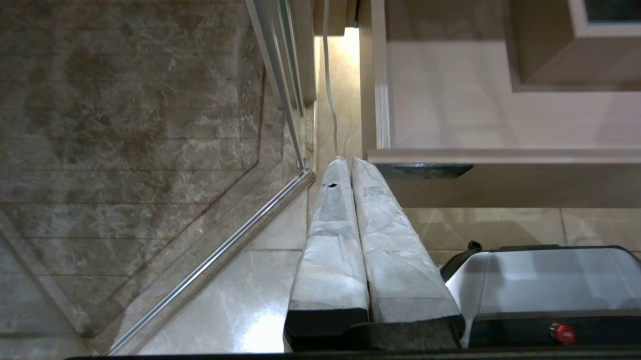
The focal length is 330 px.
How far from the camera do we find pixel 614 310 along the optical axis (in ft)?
1.349

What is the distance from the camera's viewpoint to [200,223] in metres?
0.641

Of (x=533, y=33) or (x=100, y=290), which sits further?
(x=100, y=290)

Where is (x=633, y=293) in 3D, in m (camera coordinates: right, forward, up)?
(0.410, 0.414, -0.144)

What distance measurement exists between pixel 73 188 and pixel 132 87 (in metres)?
0.247

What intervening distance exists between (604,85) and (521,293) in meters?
0.341

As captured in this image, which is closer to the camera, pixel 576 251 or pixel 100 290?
pixel 576 251

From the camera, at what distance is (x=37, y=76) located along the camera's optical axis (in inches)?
28.53

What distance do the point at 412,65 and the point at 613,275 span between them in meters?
0.396

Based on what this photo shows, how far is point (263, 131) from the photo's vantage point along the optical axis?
27.69 inches

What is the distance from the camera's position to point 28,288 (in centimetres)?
60.5

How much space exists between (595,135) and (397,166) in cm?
39.5

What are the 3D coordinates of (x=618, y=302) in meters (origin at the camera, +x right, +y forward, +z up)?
(0.391, 0.413, -0.155)

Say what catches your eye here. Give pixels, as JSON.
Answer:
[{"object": "white cable", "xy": [327, 74]}]

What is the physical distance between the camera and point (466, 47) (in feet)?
1.647

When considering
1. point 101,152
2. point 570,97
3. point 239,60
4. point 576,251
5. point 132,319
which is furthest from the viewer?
point 239,60

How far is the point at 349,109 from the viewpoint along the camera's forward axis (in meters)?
0.721

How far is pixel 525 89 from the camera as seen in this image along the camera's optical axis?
0.481 metres
